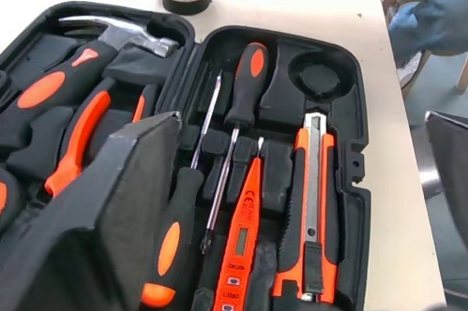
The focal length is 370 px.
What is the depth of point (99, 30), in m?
0.310
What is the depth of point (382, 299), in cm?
22.3
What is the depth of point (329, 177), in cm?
25.4
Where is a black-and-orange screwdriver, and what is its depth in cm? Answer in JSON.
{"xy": [251, 71], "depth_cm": 28.9}
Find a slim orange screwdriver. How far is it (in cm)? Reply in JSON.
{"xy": [233, 283], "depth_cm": 20.4}
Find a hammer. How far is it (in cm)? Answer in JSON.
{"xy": [70, 81], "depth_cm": 26.3}
